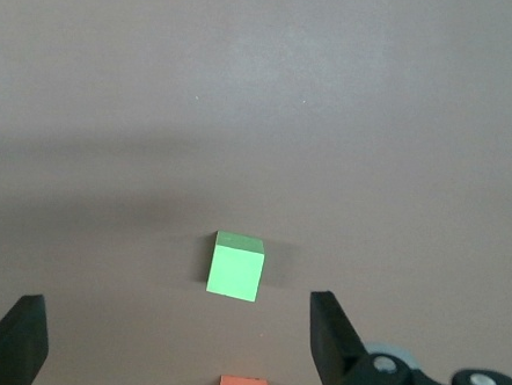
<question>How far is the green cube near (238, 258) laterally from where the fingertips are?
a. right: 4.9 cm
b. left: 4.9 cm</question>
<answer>a</answer>
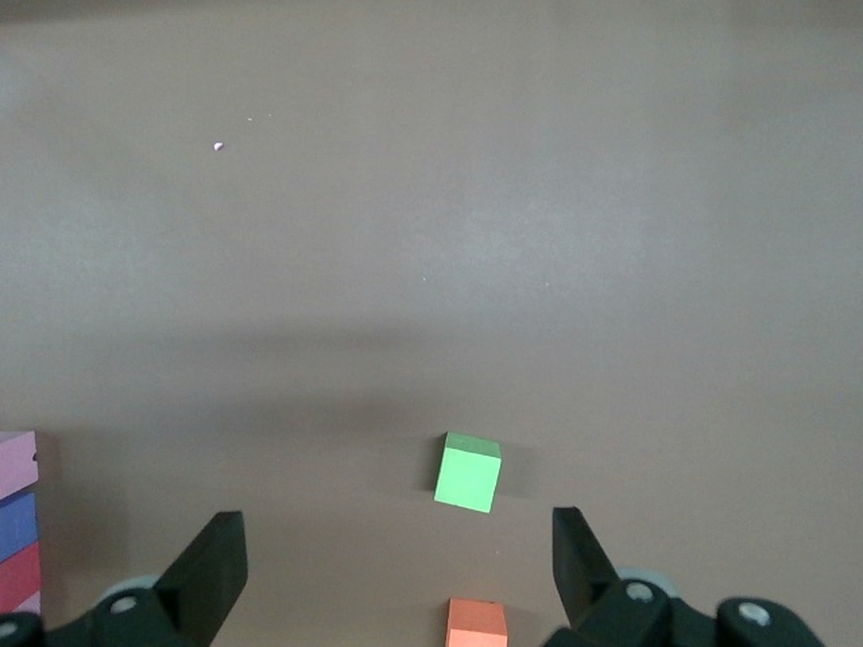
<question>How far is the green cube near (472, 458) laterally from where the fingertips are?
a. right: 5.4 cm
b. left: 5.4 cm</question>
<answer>a</answer>
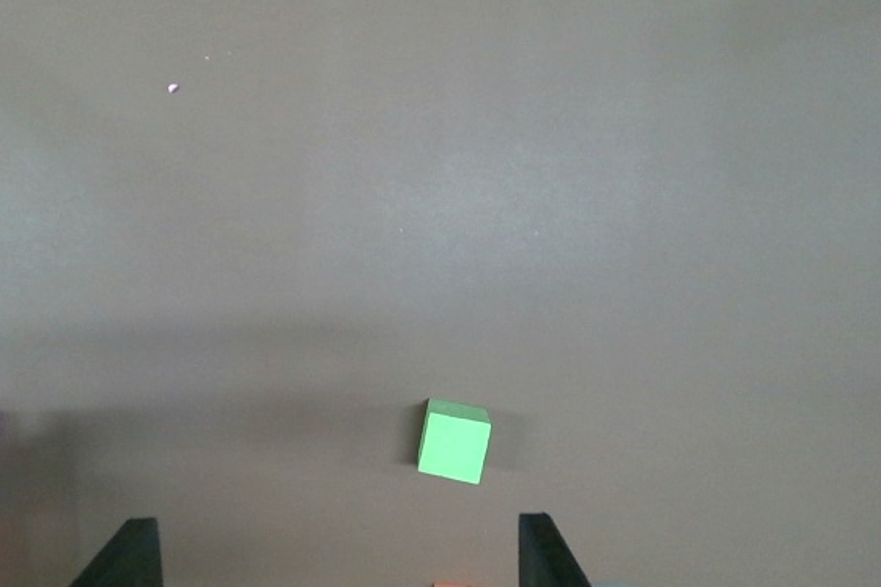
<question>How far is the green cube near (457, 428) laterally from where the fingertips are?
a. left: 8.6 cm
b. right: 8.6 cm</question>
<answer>b</answer>
